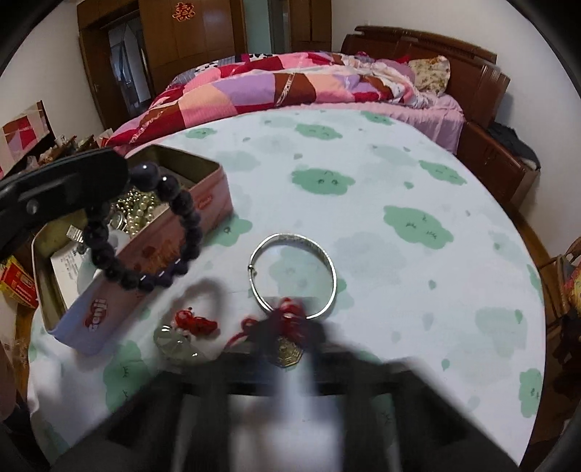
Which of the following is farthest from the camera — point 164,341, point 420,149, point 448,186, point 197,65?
point 197,65

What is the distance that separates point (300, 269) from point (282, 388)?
8.3 cm

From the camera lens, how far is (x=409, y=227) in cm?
17.3

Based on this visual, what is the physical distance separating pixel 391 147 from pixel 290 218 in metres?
0.188

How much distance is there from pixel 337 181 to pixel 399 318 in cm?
14.6

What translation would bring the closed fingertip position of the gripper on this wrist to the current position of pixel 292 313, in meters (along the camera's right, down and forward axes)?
(0.004, 0.004, 0.003)

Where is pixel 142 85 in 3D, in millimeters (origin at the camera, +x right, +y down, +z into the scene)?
(-2710, -3123, 2755)

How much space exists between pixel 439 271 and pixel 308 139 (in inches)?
8.85

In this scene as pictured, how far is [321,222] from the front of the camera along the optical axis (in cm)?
18.3

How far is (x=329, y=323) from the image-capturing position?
0.132 meters

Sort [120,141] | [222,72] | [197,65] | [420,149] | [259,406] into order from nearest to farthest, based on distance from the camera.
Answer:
[259,406] < [420,149] < [120,141] < [222,72] < [197,65]

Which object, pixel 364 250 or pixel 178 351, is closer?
pixel 178 351

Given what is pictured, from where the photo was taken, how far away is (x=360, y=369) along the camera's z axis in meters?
0.073

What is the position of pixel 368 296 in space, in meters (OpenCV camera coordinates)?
(0.057, 0.033, 0.141)

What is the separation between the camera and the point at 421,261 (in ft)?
0.497

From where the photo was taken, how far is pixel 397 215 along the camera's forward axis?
182 millimetres

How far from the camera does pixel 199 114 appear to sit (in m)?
0.684

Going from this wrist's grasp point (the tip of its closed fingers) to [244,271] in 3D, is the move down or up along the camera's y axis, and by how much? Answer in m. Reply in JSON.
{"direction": "up", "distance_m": 0.019}

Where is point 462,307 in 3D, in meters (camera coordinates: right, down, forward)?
(0.134, 0.045, 0.122)

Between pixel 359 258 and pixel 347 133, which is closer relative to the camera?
pixel 359 258

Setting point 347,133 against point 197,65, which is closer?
point 347,133

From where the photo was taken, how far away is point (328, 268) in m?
0.157

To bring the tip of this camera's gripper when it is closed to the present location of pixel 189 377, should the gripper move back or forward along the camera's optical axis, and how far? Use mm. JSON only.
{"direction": "back", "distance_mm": 59}

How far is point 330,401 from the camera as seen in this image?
10.1cm

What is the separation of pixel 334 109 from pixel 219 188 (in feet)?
0.960

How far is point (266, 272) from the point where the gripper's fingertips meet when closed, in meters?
0.037

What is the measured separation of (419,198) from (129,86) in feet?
16.093
